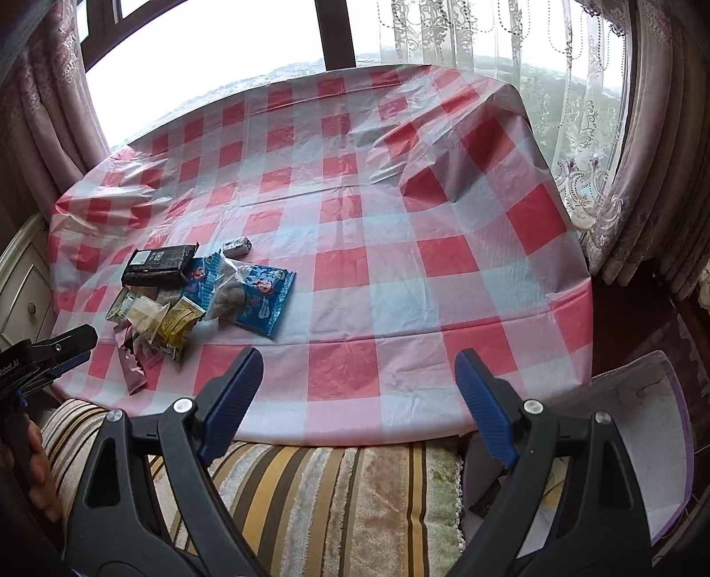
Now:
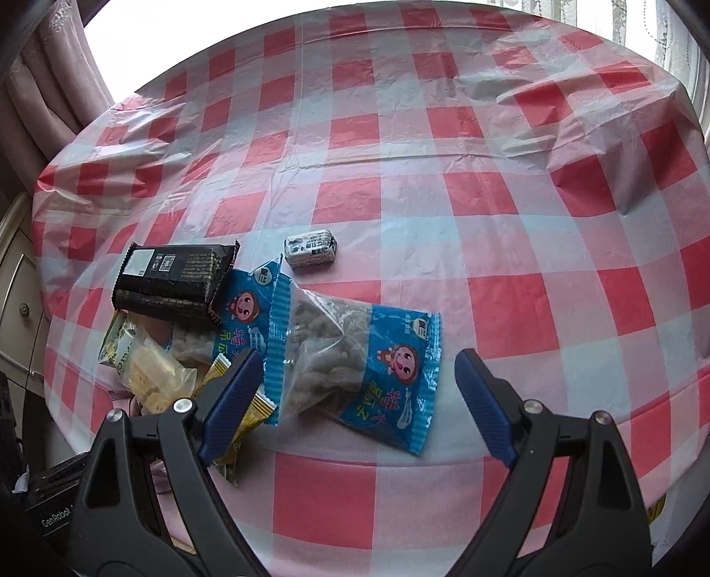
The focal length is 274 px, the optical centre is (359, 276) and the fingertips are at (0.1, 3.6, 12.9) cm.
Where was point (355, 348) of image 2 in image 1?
[240, 278]
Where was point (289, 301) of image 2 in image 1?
[219, 266]
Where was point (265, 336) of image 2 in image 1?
[205, 283]
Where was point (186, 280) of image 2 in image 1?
[169, 262]
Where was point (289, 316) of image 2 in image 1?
[218, 272]
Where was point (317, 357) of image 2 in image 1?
[223, 284]
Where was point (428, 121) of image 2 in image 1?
[323, 167]
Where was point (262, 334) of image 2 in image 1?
[204, 284]
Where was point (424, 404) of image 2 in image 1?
[276, 309]
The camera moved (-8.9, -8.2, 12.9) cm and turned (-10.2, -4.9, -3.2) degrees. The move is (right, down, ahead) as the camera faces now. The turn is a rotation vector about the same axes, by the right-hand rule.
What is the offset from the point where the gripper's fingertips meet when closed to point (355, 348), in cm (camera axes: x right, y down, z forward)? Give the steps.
Same point in image 1: (240, 278)
Lens distortion: small
Corrected for the turn = (240, 278) rotated by (10.2, 4.9, 3.2) degrees = (267, 224)
Shift in y = 224 − 348 = -124 px
Pixels from centre = 224 − 276 = -52 px
Depth = (focal length × move down − pixels from centre × move ahead) ÷ shift = (274 × (-8.2) − (-52) × 12.9) ÷ (-124) = (-2246.8 − (-670.8)) ÷ (-124) = -1576 ÷ (-124) = 12.7 cm
Right of the camera = (x − centre x) × depth ÷ focal length = (355 − 359) × 12.7 ÷ 274 = -0.2 cm
Down from the camera = (y − centre y) × depth ÷ focal length = (348 − 276) × 12.7 ÷ 274 = 3.3 cm
From the fingertips = (right, down, depth) − fingertips = (-0.2, 3.3, 12.7) − (0.1, 3.6, 12.9) = (-0.3, -0.3, -0.2) cm
Is that point where the fingertips would close? yes
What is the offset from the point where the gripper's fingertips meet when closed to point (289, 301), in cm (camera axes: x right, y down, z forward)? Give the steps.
Same point in image 1: (219, 266)
Lens distortion: small
Corrected for the turn = (219, 266) rotated by (10.2, 4.9, 3.2) degrees = (247, 211)
Shift in y = 211 − 301 = -90 px
Pixels from centre = 211 − 276 = -65 px
Depth = (focal length × move down − pixels from centre × move ahead) ÷ shift = (274 × (-8.2) − (-65) × 12.9) ÷ (-90) = (-2246.8 − (-838.5)) ÷ (-90) = -1408.3 ÷ (-90) = 15.6 cm
Right of the camera = (x − centre x) × depth ÷ focal length = (289 − 359) × 15.6 ÷ 274 = -4.0 cm
Down from the camera = (y − centre y) × depth ÷ focal length = (301 − 276) × 15.6 ÷ 274 = 1.4 cm
From the fingertips = (right, down, depth) − fingertips = (-4.0, 1.4, 15.6) − (0.1, 3.6, 12.9) = (-4.1, -2.2, 2.7) cm
Is that point where the fingertips would close? no
